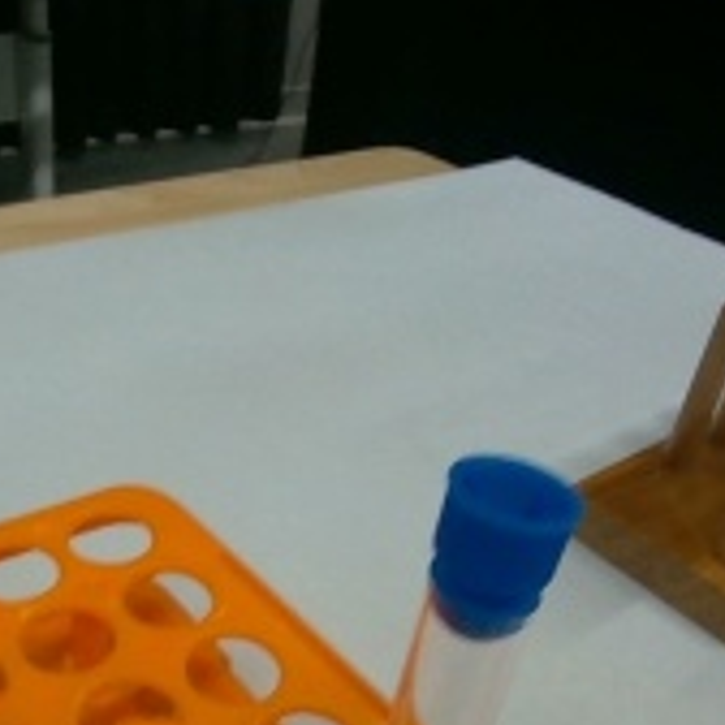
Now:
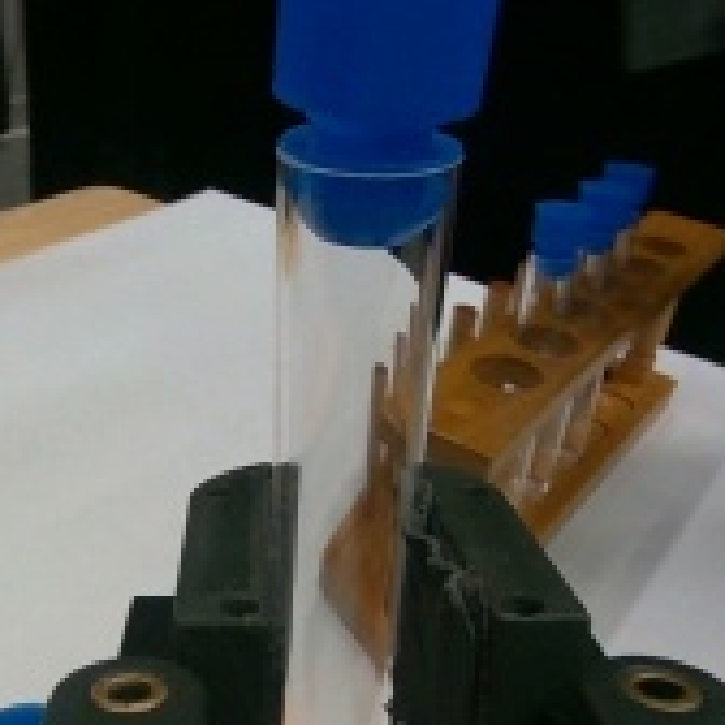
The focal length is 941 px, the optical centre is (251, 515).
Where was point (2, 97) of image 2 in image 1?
[278, 85]
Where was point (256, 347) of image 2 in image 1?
[560, 305]
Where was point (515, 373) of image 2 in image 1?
out of view
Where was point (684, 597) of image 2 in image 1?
out of view
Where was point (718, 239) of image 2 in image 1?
out of view
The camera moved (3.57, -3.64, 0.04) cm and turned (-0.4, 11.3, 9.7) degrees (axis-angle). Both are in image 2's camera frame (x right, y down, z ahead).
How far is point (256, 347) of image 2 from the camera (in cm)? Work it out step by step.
Match in image 1: (560, 305)
Lens distortion: small
With the camera's turn undone = (560, 305) rotated by (0.4, -11.3, -9.7) degrees = (328, 275)
Shift in x = 328 − 256 = 72 px
Pixels from centre = 328 − 251 = 77 px
Depth = (focal length × move right − pixels from centre × move ahead) ÷ shift = (941 × 3.57 − 77 × 0.04) ÷ 72 = (3359.37 − 3.08) ÷ 72 = 3356.29 ÷ 72 = 46.6 cm
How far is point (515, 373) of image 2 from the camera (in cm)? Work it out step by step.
Match in image 1: out of view, so can't triangulate
Depth by eye ≈ 28.4 cm
